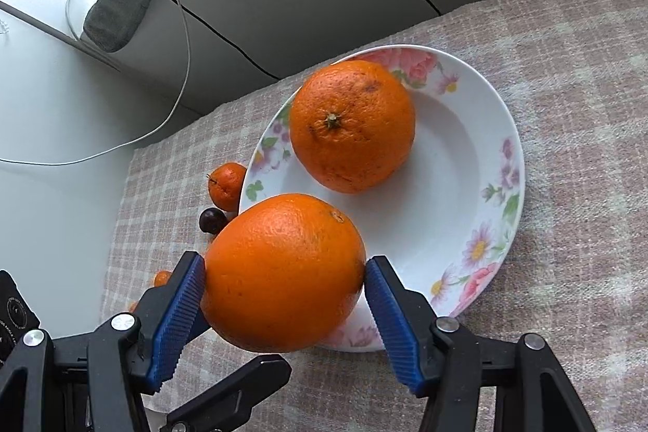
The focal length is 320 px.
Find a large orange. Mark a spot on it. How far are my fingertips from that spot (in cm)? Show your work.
Where the fingertips would meet: at (283, 267), depth ≈ 12.9 cm
Large orange: at (352, 114), depth ≈ 15.1 cm
Ahead = object depth − fingertip depth = 15.1 − 12.9 = 2.2 cm
Right of the fingertips ≈ 3.3 cm
Down from the fingertips ≈ -6.8 cm
Straight-line distance = √(ahead² + right² + down²) = √(2.2² + 3.3² + (-6.8)²) = 7.9 cm
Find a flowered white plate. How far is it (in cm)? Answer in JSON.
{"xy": [444, 217], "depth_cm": 15.2}
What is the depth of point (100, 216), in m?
0.478
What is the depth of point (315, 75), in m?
0.173
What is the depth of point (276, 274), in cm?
10.8
